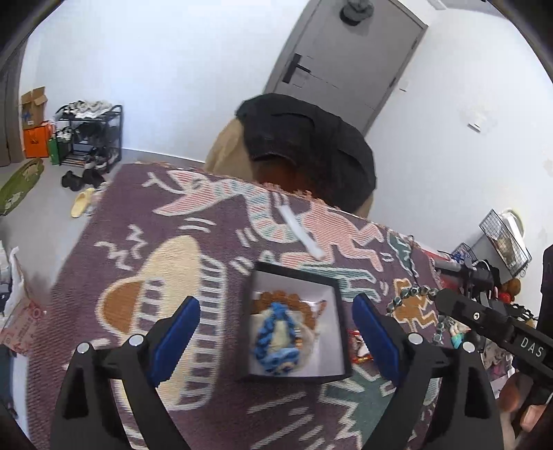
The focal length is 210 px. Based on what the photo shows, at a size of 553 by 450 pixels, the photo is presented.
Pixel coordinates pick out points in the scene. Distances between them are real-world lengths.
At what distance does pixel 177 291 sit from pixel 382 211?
4.416 feet

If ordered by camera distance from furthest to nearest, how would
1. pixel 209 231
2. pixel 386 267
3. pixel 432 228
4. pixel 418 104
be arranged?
pixel 418 104 → pixel 432 228 → pixel 386 267 → pixel 209 231

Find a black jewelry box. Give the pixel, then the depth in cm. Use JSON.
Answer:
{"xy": [340, 312], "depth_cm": 21.7}

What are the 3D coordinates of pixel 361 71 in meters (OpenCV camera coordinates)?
(0.619, -1.207, 1.109)

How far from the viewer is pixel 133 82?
953mm

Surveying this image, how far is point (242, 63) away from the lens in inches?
41.21

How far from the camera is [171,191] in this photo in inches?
12.14

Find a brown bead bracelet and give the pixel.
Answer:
[277, 296]

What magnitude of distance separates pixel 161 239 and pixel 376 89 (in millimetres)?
1752

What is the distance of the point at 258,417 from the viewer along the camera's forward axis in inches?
6.06

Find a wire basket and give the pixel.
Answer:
(504,242)

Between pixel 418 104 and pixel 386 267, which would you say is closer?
pixel 386 267

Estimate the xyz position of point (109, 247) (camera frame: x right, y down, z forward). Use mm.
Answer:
(-210, 13, 205)

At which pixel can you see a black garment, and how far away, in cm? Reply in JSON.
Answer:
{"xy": [307, 145], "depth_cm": 52.5}

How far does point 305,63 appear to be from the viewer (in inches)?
42.06

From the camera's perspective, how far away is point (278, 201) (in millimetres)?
382

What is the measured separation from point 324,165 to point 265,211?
303mm

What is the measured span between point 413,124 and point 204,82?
142.6 cm

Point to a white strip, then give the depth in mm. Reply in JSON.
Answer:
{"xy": [301, 234], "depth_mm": 359}

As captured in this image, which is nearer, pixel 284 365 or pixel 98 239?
pixel 284 365

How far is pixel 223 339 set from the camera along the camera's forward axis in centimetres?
20.2

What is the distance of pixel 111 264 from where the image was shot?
0.640ft

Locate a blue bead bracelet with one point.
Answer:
[275, 339]
